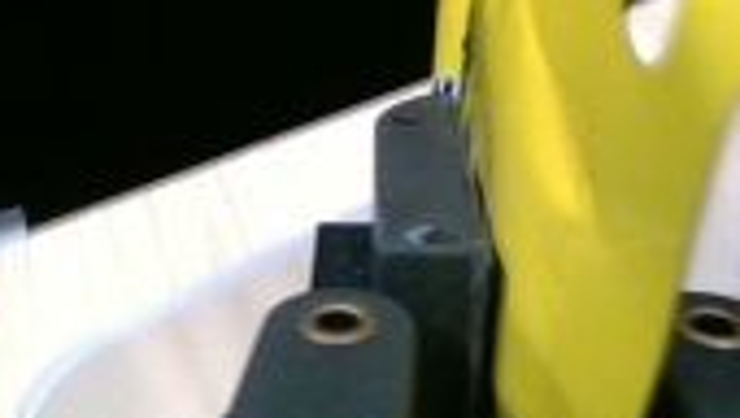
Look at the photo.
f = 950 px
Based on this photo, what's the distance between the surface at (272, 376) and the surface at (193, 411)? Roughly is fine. about 7 in
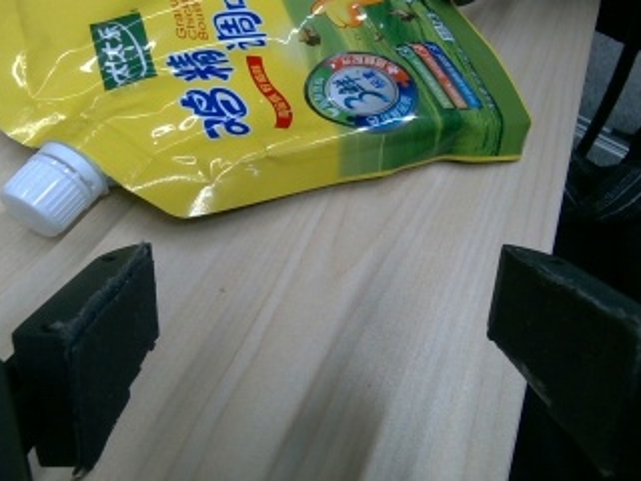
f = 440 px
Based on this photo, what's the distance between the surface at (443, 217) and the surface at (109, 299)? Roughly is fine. about 5 in
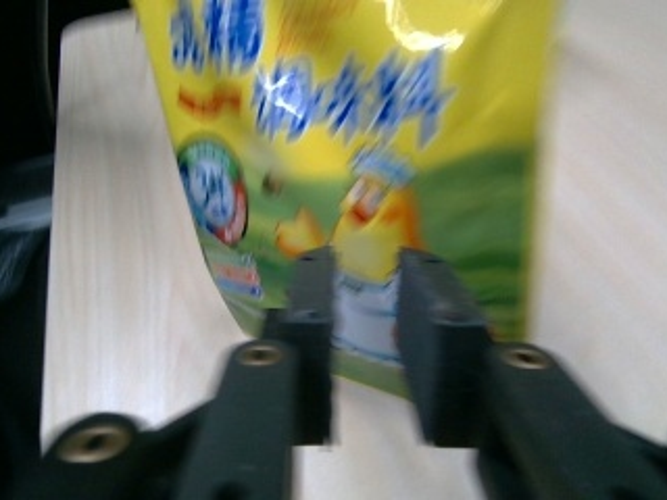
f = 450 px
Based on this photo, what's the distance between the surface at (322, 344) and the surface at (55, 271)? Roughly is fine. about 10 in
